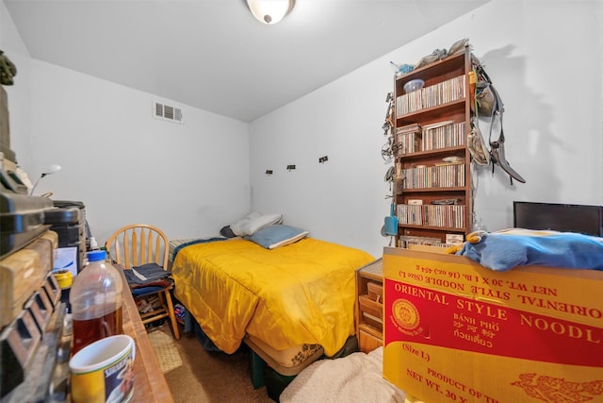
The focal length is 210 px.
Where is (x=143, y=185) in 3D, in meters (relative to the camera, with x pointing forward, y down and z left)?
(2.47, -0.18, 1.82)

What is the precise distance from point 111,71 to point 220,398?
2.93 m

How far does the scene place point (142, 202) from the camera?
246 cm

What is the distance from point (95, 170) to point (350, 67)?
2.76 m

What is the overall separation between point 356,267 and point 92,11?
2.62 meters

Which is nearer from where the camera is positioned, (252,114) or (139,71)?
(139,71)

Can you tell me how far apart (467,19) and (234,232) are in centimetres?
298

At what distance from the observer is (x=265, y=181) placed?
10.6ft

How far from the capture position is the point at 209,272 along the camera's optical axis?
169cm

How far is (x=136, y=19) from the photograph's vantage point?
1500 mm

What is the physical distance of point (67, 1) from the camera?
1370mm

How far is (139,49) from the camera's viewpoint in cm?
179

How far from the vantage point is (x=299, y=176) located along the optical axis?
2732mm

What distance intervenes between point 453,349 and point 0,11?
292 centimetres

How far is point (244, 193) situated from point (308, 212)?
52.2 inches

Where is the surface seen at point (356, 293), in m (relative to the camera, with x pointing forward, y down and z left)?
(1.54, 0.67, -0.40)

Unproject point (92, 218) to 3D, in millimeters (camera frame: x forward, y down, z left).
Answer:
(2158, 171, 2107)

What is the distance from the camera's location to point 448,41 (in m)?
1.58

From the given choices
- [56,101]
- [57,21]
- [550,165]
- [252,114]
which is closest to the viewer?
[550,165]

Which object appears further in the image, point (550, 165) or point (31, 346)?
point (550, 165)

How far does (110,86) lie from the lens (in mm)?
2260

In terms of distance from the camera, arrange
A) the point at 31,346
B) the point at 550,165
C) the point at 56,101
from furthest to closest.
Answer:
the point at 56,101
the point at 550,165
the point at 31,346

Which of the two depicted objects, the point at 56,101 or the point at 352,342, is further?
the point at 56,101
